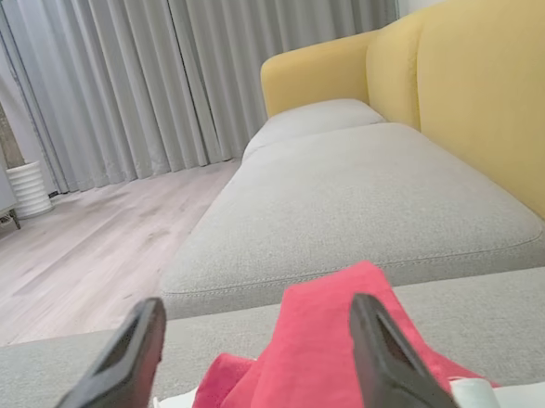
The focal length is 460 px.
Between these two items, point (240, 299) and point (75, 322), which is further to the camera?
point (75, 322)

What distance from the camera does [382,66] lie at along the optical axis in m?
2.06

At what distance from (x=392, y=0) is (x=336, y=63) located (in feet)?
3.45

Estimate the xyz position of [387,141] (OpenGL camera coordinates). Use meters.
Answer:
(0.284, 0.151, -1.183)

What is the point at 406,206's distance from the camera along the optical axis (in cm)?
67.8

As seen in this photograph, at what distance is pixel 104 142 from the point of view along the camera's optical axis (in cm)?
380.9

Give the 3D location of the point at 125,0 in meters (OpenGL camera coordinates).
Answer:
(-1.077, 1.477, -3.537)

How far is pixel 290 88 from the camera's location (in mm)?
2836

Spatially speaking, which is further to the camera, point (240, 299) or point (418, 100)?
point (418, 100)

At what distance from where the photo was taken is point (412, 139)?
1176mm

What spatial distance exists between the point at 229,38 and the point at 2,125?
171.2 centimetres

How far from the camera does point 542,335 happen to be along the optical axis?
0.31m

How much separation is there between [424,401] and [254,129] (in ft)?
12.09

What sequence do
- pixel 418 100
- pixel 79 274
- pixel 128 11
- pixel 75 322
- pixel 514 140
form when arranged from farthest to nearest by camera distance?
pixel 128 11, pixel 79 274, pixel 418 100, pixel 75 322, pixel 514 140

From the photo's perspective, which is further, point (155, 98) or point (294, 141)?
point (155, 98)

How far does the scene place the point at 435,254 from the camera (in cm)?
56.9

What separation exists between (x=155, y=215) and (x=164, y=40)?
1.69m

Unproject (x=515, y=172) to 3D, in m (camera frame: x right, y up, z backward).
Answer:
(0.387, 0.049, -0.759)

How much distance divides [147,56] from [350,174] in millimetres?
3134

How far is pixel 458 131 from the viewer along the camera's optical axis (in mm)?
1088

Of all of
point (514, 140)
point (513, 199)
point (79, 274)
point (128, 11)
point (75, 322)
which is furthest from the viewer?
point (128, 11)

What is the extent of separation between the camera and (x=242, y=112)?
3.68m

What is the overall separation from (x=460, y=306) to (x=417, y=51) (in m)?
1.32
